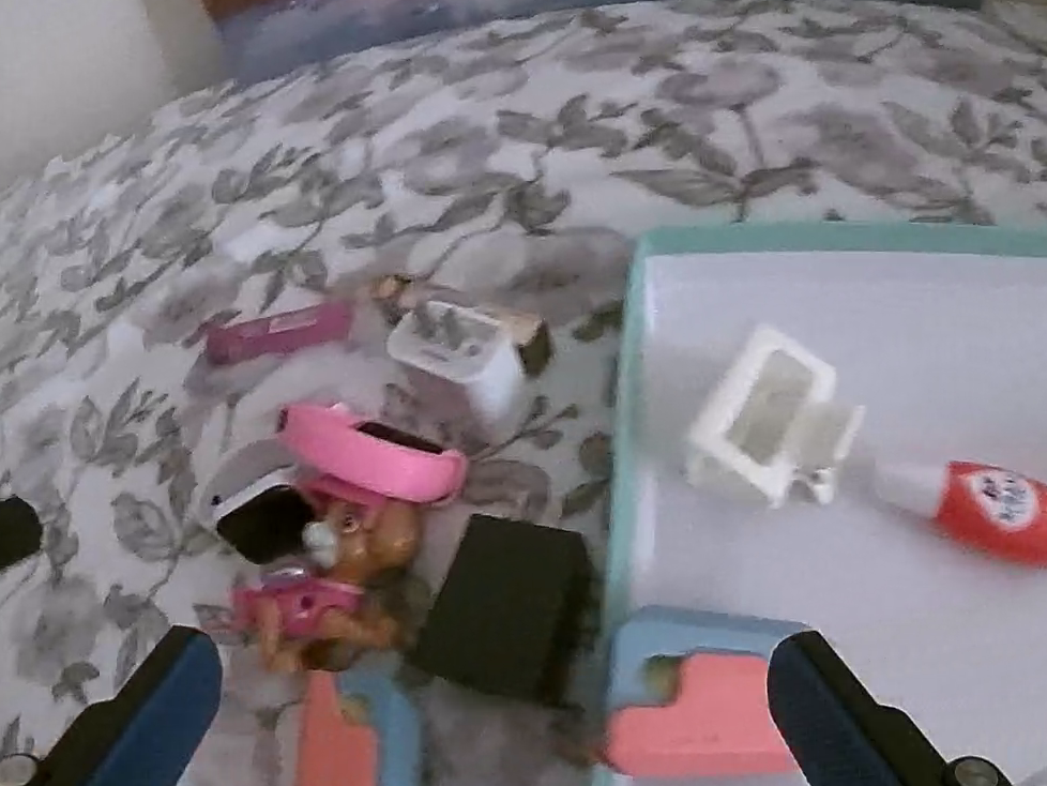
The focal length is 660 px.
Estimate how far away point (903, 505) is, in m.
0.178
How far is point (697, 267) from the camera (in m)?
0.239
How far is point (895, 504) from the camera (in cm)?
18.6
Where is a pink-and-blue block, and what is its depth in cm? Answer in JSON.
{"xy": [700, 697], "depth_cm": 14.6}
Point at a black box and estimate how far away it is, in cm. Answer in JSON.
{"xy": [507, 609], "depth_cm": 18.6}
